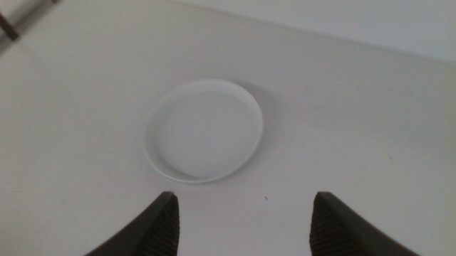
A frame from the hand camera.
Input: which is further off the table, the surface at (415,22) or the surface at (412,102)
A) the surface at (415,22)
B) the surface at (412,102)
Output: A) the surface at (415,22)
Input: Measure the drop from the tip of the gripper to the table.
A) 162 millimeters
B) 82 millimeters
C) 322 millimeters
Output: C) 322 millimeters
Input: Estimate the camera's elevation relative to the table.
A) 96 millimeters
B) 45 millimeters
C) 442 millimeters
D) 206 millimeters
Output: C) 442 millimeters
